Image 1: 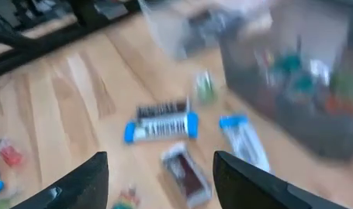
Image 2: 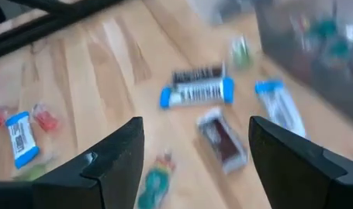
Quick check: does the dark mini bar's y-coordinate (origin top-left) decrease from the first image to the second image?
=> Yes.
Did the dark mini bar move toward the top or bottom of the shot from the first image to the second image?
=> Top.
